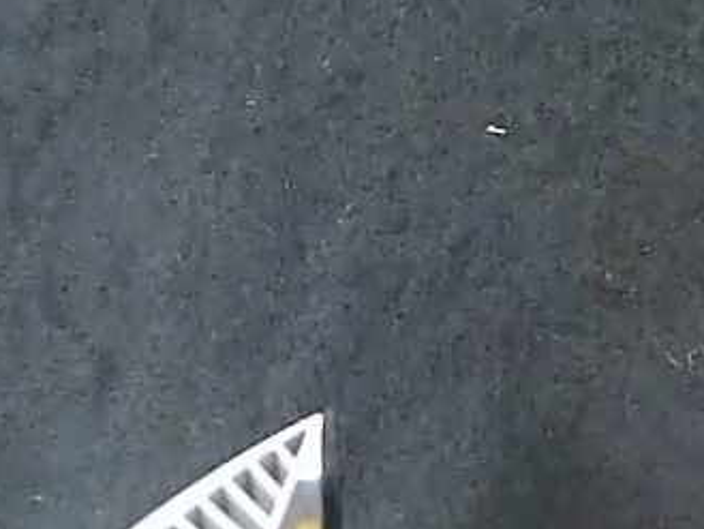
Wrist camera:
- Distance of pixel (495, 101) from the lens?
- About 16.9 cm from the camera.
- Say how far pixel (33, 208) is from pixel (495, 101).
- roughly 8.3 cm
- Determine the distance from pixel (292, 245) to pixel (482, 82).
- It comes to 4.4 cm.
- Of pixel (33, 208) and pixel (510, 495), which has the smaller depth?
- pixel (510, 495)
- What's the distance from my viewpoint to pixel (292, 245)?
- About 16.6 cm from the camera.
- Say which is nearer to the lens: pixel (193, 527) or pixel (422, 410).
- That's pixel (193, 527).
